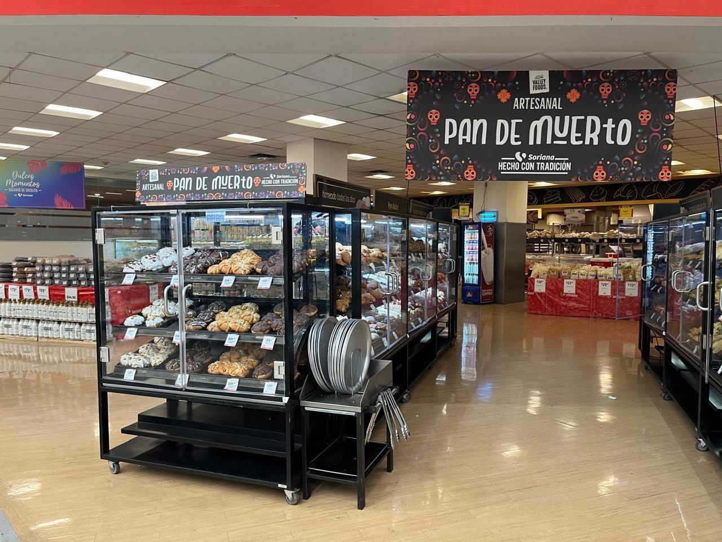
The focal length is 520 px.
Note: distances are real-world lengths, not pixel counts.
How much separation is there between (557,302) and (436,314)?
470 cm

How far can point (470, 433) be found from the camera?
4305 mm

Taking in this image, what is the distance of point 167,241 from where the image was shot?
3791 mm

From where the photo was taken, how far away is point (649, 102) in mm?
4277

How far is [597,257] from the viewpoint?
39.6ft

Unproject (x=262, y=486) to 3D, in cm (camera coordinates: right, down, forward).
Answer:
(-64, 140, 338)

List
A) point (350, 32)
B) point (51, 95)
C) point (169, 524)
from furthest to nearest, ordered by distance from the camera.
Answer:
point (51, 95), point (350, 32), point (169, 524)

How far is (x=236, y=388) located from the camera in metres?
3.29

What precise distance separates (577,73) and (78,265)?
7.44m

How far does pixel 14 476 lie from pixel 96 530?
1118 millimetres

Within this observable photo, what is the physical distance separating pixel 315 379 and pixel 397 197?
3380 mm

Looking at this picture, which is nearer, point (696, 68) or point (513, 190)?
point (696, 68)

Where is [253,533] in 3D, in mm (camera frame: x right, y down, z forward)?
(-586, 1429, 2838)

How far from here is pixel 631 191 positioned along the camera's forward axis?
47.6 feet

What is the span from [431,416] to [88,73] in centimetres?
473

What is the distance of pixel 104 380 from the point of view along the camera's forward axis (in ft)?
11.8

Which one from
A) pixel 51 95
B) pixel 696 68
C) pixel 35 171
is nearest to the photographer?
pixel 696 68

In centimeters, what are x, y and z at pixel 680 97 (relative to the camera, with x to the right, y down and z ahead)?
(366, -198, 596)

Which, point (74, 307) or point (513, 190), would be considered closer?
point (74, 307)

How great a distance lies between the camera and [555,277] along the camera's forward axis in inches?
421

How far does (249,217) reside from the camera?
3.41m

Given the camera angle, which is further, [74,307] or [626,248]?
[626,248]

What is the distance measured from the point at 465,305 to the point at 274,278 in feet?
32.4
